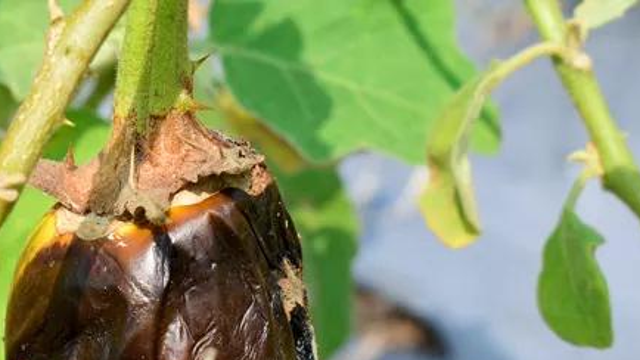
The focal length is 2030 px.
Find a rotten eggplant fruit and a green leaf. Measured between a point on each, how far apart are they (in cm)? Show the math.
Rotten eggplant fruit: at (152, 341), depth ≈ 45.9 cm
Green leaf: at (453, 154), depth ≈ 53.3 cm
Gap across the image ≈ 9.2 cm
Depth gap = 53.3 - 45.9 = 7.4 cm
Distance = √(gap across the image² + depth gap²) = √(9.2² + 7.4²) = 11.8 cm
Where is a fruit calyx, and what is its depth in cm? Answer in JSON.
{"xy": [146, 170], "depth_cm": 46.7}
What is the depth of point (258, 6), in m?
0.665
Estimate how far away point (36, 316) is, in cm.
46.4
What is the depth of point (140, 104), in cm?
47.2
